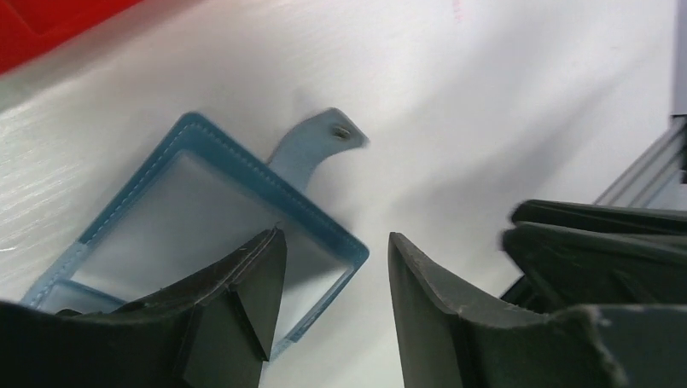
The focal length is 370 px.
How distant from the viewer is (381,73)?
185mm

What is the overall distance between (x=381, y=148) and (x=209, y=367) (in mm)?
143

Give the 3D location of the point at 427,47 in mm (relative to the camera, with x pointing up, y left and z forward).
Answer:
(79, -45, 198)

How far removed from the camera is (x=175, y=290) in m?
0.086

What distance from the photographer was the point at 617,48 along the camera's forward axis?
0.309 meters

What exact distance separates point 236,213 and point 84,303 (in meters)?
0.063

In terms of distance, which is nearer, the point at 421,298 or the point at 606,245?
the point at 421,298

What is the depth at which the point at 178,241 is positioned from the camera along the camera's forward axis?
0.148 meters

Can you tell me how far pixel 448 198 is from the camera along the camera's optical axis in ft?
0.760

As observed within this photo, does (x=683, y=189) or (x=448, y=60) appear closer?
(x=448, y=60)

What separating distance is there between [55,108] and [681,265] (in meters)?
0.202

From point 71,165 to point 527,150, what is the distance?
26.8 centimetres

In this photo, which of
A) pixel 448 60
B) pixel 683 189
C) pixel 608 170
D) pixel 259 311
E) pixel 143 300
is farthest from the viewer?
pixel 683 189

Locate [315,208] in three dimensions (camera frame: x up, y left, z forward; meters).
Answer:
(-0.007, 0.014, 0.181)

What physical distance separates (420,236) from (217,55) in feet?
0.487

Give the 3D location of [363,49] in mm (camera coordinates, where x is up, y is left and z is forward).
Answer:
(69, -10, 177)

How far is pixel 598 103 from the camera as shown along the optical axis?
0.310 meters

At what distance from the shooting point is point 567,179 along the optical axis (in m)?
0.308

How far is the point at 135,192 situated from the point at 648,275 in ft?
0.579

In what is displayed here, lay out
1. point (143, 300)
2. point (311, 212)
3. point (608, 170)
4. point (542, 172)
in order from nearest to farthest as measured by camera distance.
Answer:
1. point (143, 300)
2. point (311, 212)
3. point (542, 172)
4. point (608, 170)

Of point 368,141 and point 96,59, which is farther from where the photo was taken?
point 368,141

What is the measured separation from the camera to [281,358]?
188mm

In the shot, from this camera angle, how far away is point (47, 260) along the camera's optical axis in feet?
0.414
